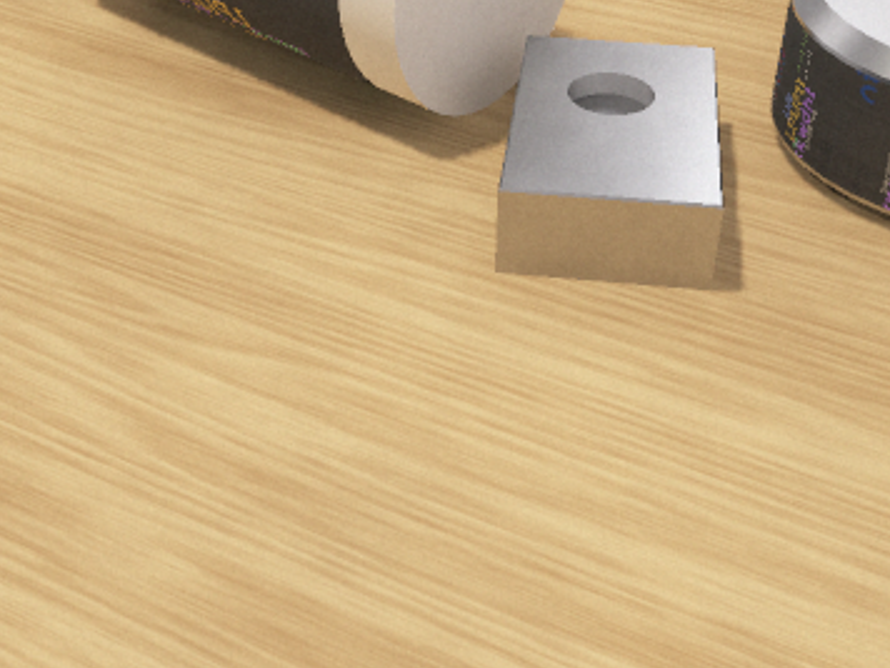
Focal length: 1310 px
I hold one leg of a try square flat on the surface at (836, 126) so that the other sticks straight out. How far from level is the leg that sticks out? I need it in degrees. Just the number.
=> 0
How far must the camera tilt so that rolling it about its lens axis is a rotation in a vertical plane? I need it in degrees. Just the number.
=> 39
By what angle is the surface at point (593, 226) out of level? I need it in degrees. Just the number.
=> 90
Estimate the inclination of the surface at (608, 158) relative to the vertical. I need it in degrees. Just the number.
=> 90
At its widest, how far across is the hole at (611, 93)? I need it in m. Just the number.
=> 0.018
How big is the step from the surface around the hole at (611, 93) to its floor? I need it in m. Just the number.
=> 0.005
